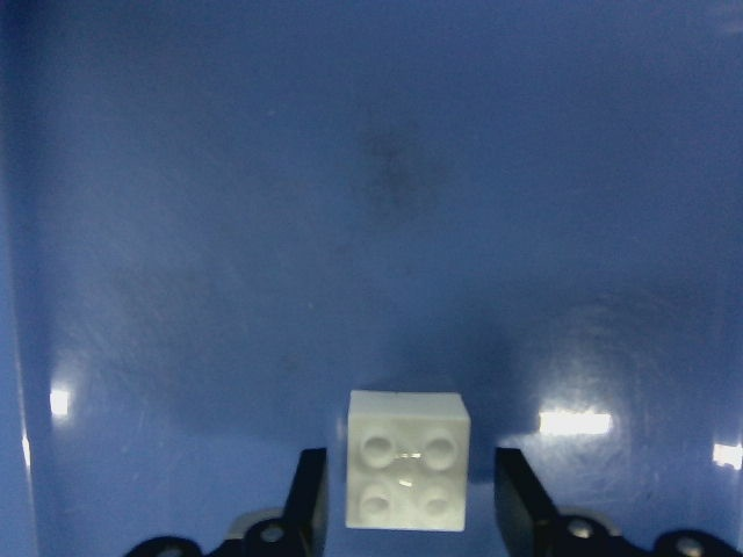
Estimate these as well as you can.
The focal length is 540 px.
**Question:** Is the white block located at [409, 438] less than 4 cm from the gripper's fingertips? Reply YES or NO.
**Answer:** YES

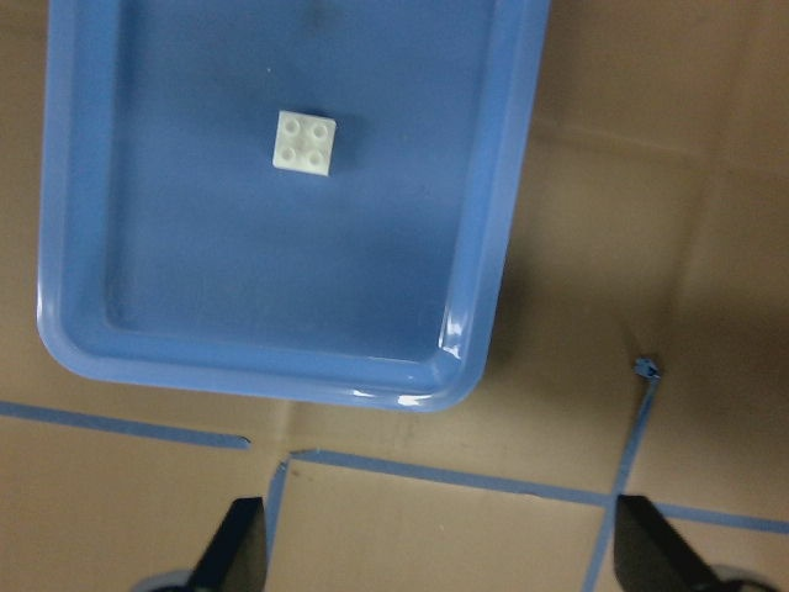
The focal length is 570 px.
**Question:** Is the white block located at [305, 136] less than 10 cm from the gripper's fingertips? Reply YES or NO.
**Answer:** NO

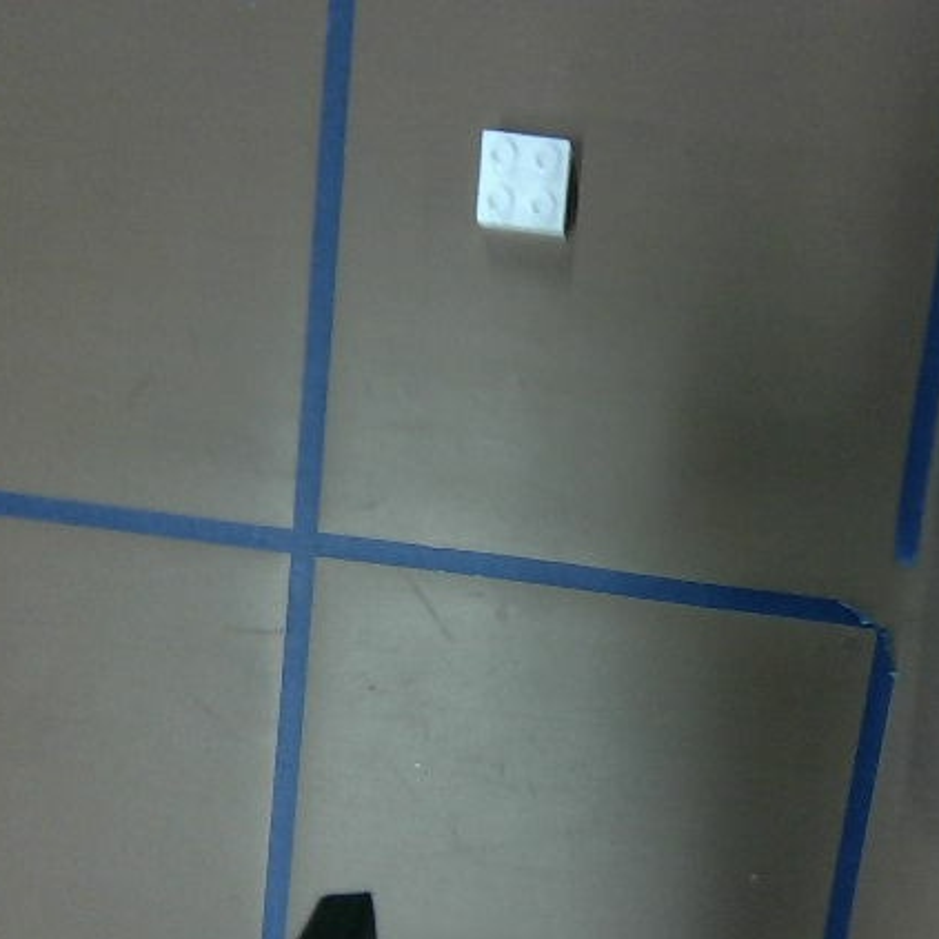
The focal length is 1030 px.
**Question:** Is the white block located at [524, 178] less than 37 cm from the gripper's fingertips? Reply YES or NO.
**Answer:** YES

